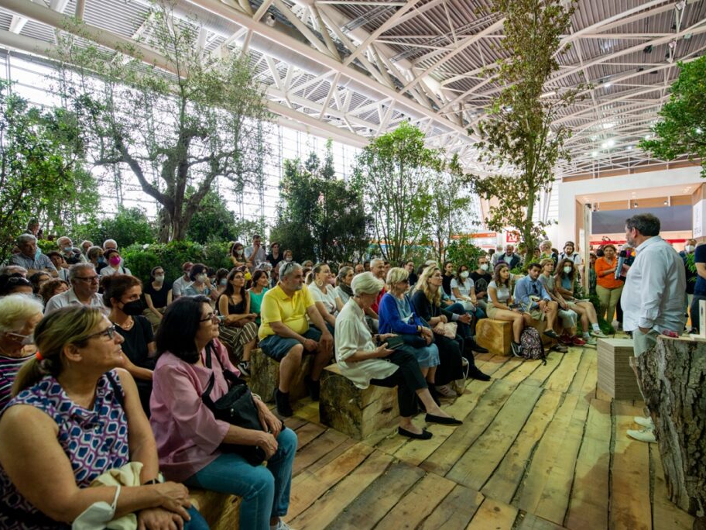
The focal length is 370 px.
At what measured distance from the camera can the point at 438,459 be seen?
2.35 meters

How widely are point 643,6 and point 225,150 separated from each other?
11394 mm

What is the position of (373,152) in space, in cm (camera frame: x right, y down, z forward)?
(50, -280, 914)

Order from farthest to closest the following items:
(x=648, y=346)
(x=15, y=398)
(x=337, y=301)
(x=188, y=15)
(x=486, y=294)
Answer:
(x=188, y=15), (x=486, y=294), (x=337, y=301), (x=648, y=346), (x=15, y=398)

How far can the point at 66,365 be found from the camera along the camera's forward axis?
3.65 feet

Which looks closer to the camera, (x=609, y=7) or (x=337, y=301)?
(x=337, y=301)

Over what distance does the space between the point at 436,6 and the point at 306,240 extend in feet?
25.0

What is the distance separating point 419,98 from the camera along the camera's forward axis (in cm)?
1561

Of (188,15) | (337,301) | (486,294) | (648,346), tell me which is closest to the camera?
(648,346)

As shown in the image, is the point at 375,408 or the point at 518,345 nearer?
the point at 375,408

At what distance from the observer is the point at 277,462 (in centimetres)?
165

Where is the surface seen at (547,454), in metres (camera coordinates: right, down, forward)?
(1.26, 1.23, 2.42)

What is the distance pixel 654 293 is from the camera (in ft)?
8.19

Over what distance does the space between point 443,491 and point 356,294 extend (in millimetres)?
1321

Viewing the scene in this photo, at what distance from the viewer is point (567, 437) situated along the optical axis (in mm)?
2648

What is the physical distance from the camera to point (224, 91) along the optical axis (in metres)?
8.62

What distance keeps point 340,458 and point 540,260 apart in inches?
191

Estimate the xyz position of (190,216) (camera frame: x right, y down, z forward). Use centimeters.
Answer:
(-403, -119, 892)

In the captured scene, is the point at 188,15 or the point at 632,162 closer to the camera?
the point at 188,15

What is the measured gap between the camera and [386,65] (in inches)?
500

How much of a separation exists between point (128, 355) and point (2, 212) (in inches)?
156

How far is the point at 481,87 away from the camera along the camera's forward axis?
16559 millimetres

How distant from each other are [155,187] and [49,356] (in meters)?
8.53
